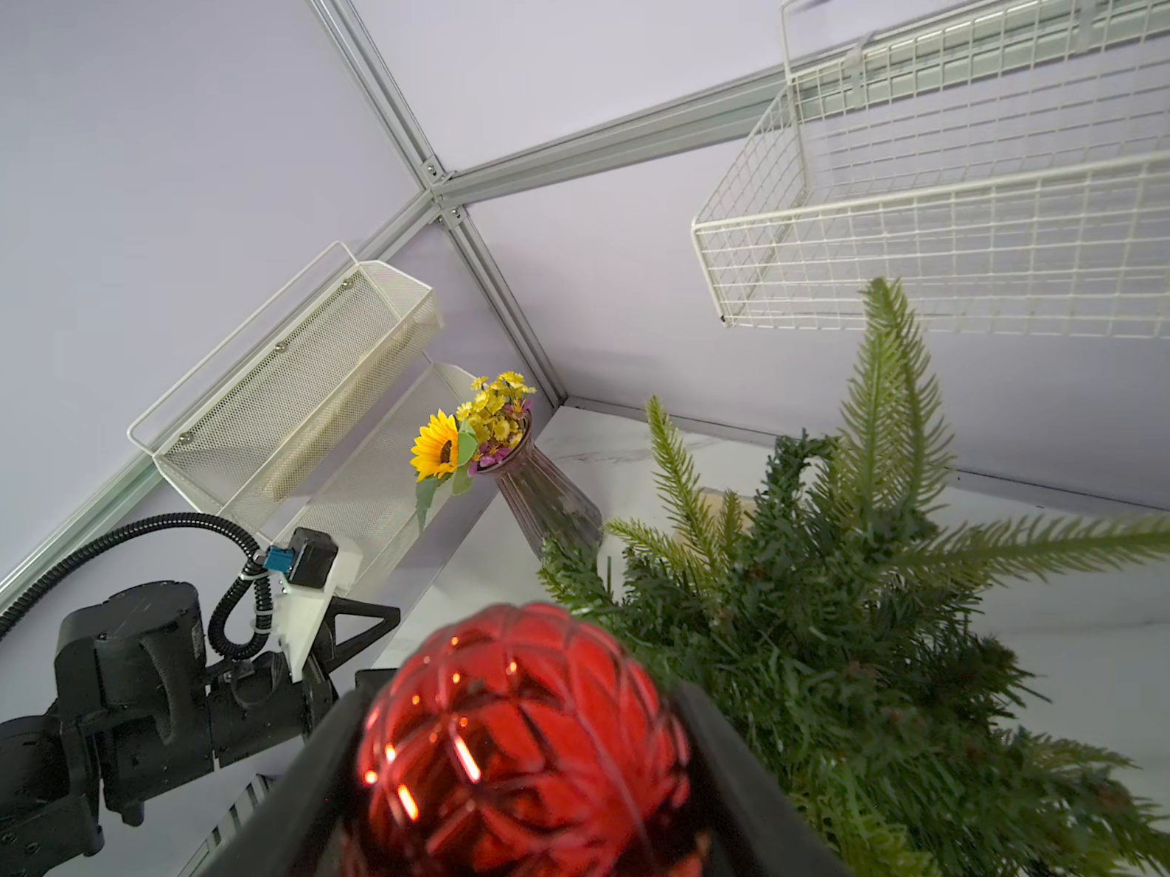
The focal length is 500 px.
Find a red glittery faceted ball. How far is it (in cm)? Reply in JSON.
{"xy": [523, 750], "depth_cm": 6.8}
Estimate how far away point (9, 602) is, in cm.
48.4
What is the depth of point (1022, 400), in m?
0.441
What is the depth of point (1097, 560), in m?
0.165
